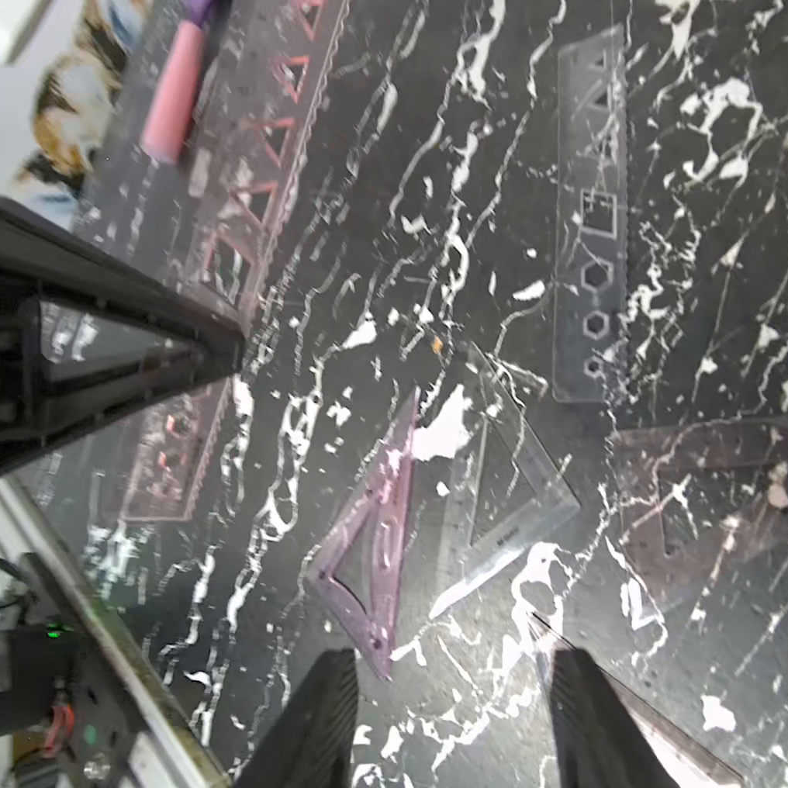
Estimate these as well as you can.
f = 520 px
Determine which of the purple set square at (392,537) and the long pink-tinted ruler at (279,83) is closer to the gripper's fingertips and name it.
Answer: The purple set square.
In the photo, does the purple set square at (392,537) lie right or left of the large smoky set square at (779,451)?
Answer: Left.
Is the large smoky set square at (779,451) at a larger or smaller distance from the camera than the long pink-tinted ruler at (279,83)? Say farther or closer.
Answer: Closer.
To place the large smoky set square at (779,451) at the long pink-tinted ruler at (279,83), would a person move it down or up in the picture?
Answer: Up.
